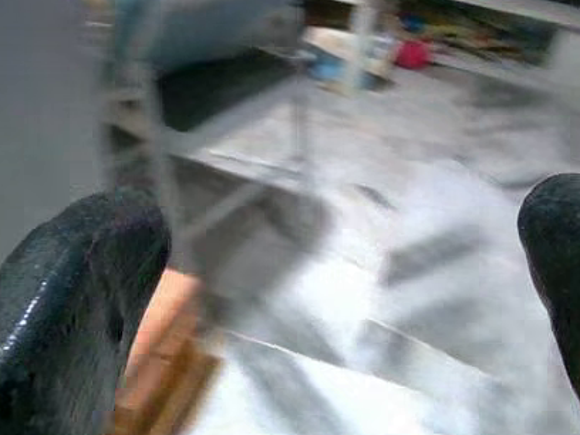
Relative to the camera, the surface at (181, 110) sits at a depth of 88.8 centimetres.
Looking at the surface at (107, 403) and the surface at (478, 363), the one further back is the surface at (478, 363).
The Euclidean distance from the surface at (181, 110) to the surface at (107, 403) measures 83.9 centimetres.
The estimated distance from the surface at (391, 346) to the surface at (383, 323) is 5.3 centimetres.
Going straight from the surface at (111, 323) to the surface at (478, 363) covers 108.6 centimetres.
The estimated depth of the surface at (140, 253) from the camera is 9.0 centimetres.
